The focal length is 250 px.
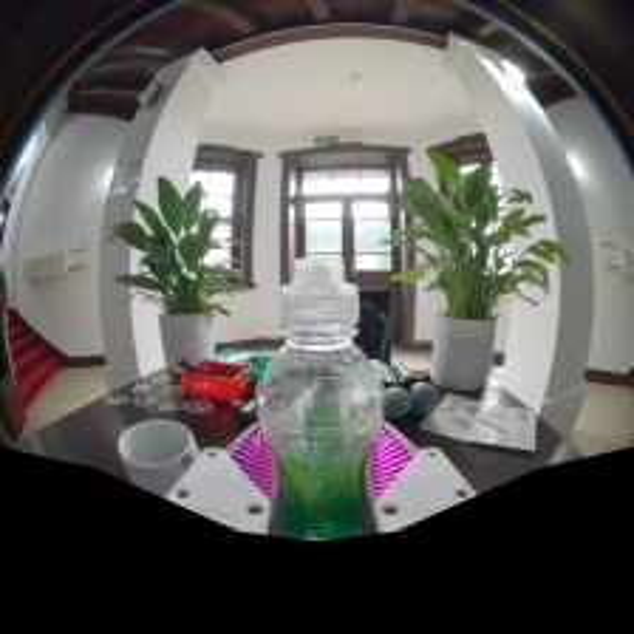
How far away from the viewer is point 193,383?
437mm

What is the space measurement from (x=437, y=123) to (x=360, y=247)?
2.40m

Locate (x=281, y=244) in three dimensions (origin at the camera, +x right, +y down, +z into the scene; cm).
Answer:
(-53.7, -102.8, 346.8)

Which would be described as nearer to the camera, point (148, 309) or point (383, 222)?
point (148, 309)

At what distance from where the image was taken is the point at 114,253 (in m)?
1.00

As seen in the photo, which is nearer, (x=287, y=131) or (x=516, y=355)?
(x=516, y=355)

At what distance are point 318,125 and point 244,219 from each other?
184.0cm

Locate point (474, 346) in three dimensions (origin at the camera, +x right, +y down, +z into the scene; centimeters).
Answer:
(32.0, 6.4, 43.4)

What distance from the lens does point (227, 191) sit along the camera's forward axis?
3427mm

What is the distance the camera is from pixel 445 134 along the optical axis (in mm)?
2575

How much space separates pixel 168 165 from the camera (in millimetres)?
1112

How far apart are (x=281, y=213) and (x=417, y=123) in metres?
2.52

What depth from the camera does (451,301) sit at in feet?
1.64

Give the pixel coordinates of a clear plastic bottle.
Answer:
(321, 411)

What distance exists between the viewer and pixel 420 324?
3388 mm

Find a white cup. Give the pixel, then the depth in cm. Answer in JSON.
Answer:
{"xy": [157, 448], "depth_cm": 19.3}

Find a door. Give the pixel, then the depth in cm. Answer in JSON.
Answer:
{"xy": [346, 213], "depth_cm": 354.4}

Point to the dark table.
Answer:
[86,431]

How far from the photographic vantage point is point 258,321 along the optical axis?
3713 millimetres

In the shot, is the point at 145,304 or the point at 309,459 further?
the point at 145,304

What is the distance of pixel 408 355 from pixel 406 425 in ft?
10.17
